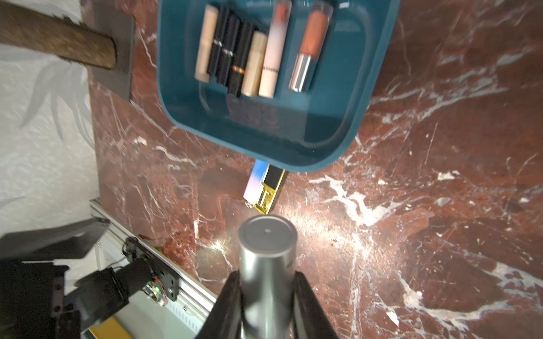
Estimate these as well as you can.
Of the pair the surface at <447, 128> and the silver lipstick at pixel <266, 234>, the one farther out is the surface at <447, 128>.
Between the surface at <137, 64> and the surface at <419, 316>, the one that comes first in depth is the surface at <419, 316>.
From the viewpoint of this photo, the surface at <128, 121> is 413 millimetres away.
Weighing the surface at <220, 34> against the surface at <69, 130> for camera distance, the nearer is the surface at <220, 34>.
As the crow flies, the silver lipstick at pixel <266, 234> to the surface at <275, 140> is 185 millimetres.
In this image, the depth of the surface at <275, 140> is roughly 246 millimetres.
